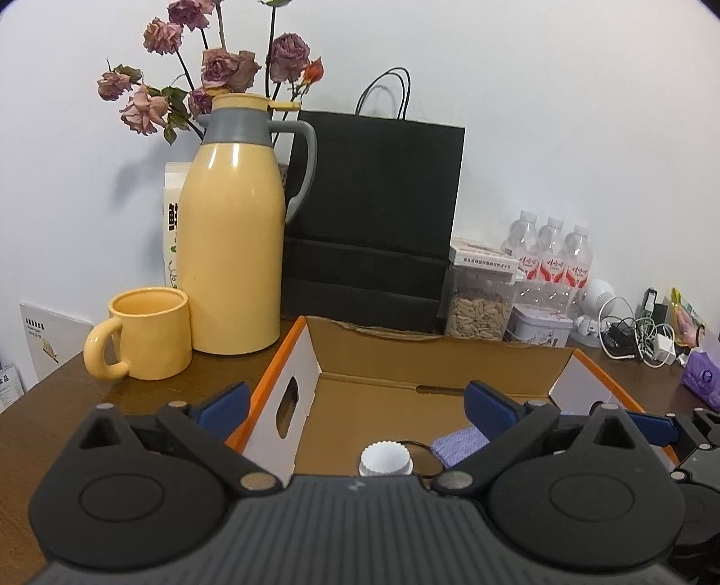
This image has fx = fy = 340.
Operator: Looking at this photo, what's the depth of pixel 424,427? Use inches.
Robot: 11.9 in
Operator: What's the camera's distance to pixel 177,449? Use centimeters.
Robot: 7.3 cm
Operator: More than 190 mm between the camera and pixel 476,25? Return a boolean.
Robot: true
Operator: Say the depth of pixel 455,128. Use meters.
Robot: 0.421 m
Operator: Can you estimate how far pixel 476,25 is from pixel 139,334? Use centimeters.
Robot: 73.5 cm
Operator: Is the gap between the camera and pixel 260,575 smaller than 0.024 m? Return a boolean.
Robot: false
